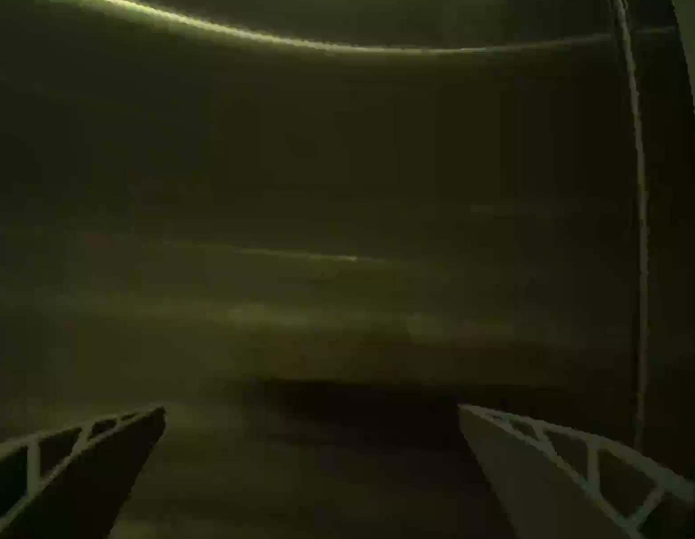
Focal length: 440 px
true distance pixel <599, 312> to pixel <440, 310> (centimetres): 5.4
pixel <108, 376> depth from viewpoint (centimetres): 15.7
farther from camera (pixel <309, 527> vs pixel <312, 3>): pixel <312, 3>
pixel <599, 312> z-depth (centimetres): 14.5
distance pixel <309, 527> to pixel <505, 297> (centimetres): 10.4
